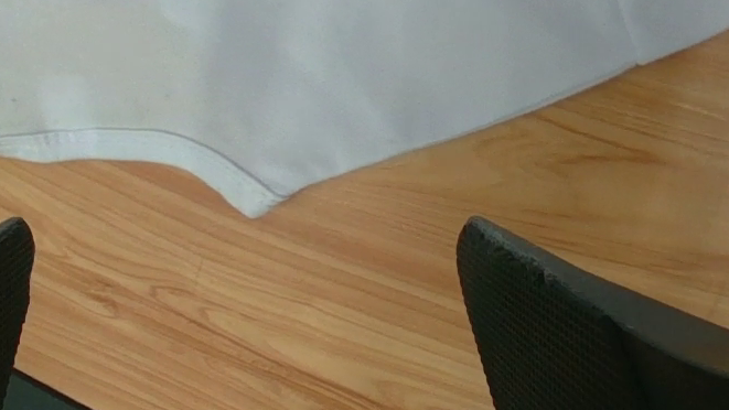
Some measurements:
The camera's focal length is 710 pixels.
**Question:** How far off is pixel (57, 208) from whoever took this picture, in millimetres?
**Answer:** 302 millimetres

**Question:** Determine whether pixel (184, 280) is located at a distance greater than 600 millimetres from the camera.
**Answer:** No

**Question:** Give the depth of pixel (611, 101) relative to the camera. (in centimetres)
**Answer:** 22.6 centimetres

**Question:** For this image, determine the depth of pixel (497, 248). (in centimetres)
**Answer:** 13.1 centimetres

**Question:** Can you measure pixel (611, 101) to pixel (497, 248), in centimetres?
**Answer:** 11.4 centimetres

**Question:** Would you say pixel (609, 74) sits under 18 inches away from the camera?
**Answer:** Yes

